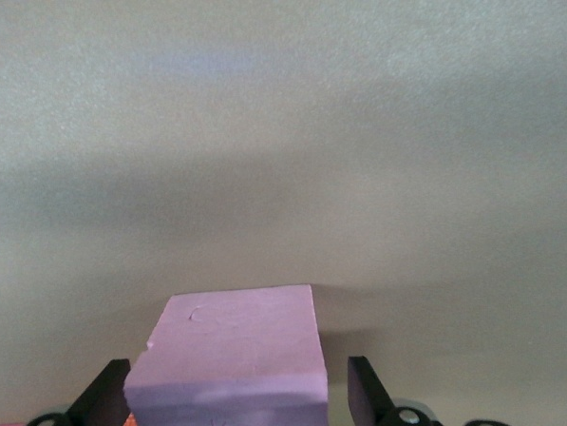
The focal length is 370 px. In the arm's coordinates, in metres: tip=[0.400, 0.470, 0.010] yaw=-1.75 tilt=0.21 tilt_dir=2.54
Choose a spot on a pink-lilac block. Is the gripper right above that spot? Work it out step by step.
Pink-lilac block: at (234, 366)
Where the gripper would land: (244, 345)
Offset right in the image ≈ 0.004 m
Offset up in the image ≈ 0.028 m, ignoring height (the point only appears below the landing spot because of the viewpoint)
Image right, in the arm's axes = (cos(yaw), sin(yaw)) = (cos(-1.75), sin(-1.75)) = (-0.178, -0.984)
Image up, in the arm's axes = (-sin(yaw), cos(yaw)) = (0.984, -0.178)
Move = offset right × image right + offset up × image up = 0.004 × (-0.178, -0.984) + 0.028 × (0.984, -0.178) = (0.027, -0.009) m
New position = tip + move = (0.400, 0.470) + (0.027, -0.009) = (0.427, 0.461) m
Distance to move = √(0.027² + (-0.009)²) = 0.028 m
Lined up (within 0.02 m)? 0.028 ≥ 0.02, so no
